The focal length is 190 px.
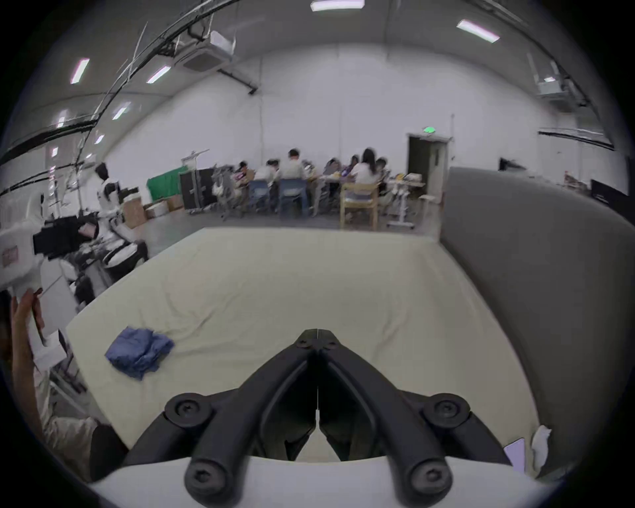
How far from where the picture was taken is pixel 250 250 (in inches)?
42.64

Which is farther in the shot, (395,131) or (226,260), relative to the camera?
(395,131)

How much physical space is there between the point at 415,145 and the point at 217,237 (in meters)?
6.526

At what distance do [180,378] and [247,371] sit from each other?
0.668 feet

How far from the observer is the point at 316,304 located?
25.63 inches

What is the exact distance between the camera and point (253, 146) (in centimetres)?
554.8

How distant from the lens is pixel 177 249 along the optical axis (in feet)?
3.773

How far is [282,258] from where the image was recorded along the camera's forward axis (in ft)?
3.215

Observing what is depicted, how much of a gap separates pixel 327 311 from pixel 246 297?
1.043 ft

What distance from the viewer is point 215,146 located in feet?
18.696

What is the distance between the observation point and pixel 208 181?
479.0 cm

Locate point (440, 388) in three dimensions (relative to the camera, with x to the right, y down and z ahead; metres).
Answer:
(0.303, 0.330, 0.318)

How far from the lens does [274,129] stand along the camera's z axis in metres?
5.195

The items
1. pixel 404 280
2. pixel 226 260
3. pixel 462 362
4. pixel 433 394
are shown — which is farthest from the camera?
pixel 226 260

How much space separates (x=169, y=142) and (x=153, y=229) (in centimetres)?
524.0

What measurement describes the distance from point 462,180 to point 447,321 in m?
0.778

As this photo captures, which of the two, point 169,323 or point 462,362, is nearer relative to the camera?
point 462,362

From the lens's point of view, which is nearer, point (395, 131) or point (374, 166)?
point (374, 166)

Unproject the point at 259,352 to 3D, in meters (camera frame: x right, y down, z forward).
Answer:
(-0.161, 0.273, 0.463)

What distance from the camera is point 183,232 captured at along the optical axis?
3222mm

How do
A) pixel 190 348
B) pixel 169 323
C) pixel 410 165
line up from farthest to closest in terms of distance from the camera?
pixel 410 165 → pixel 169 323 → pixel 190 348

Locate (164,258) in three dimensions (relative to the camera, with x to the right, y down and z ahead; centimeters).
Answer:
(-105.3, 2.5, 102.6)

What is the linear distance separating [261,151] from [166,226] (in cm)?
384.1
